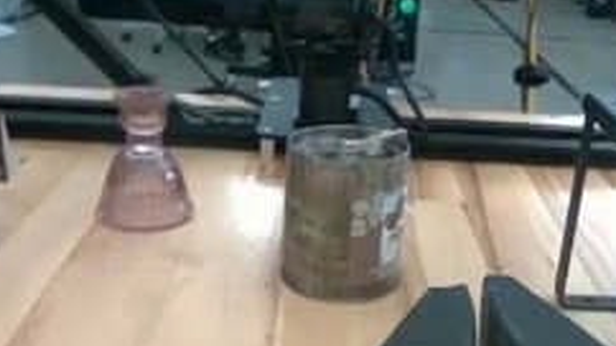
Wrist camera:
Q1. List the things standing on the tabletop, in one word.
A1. Glassware

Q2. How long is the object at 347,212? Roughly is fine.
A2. around 0.11 meters

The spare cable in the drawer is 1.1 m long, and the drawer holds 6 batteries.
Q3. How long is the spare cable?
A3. The spare cable is 1.1 m long.

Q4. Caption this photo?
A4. A pink glass vessel and a clear ribbed jar stand on a wooden tabletop in front of black equipment.

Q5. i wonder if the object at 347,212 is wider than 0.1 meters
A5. No.

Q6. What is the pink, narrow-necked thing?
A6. It's a ribbed glass vessel, like a small vase or candle holder.

